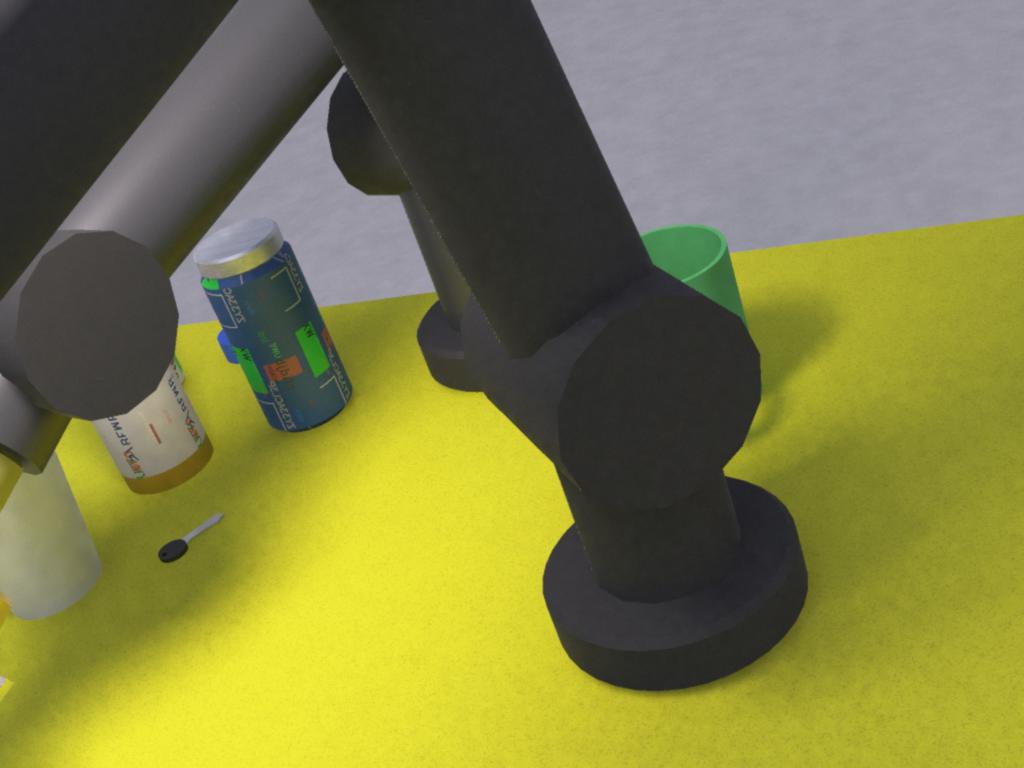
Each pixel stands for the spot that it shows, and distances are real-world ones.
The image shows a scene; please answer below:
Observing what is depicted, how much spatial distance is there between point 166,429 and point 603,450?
0.463 meters

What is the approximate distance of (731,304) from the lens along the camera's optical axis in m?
0.799

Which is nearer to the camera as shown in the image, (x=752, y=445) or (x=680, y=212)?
(x=752, y=445)

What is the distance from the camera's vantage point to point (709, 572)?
0.655 meters

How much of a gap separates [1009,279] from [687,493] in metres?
0.368

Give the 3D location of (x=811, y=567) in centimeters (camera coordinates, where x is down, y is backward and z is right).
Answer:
(9.4, -69.8, 15.4)

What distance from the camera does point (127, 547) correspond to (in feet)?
3.013

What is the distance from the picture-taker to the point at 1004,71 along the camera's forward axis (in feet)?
8.576

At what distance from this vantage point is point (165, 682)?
0.782 m

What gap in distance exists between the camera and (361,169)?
35.27 inches

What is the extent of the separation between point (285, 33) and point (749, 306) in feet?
1.208

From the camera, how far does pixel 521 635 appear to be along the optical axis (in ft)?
2.369

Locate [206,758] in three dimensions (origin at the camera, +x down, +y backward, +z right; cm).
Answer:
(19.8, -71.7, -16.1)

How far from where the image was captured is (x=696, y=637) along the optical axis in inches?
24.96

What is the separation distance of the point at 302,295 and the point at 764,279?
1.063 feet

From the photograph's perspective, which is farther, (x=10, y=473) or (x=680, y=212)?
(x=680, y=212)

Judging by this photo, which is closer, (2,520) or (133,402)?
(133,402)

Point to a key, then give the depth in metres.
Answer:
(182, 544), 0.894 metres
